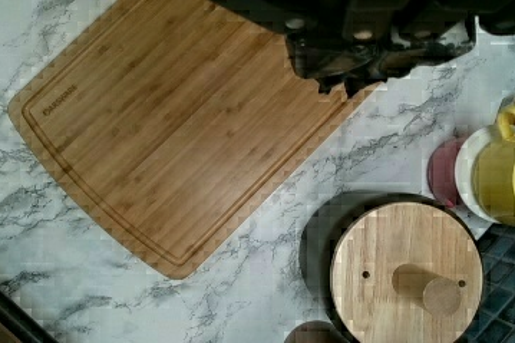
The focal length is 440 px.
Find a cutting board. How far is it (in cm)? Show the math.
Location: (169, 118)
Edges: (93, 23), (267, 194)
Span in pixels = sqrt((267 - 93)^2 + (194 - 23)^2) = 244 px
Real span ≈ 29.4 cm
Depth = focal length * real span / span in pixels = 440 * 29.4 / 244 = 53.0 cm
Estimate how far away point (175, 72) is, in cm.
53.4
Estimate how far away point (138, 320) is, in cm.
53.5
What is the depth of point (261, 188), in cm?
54.1
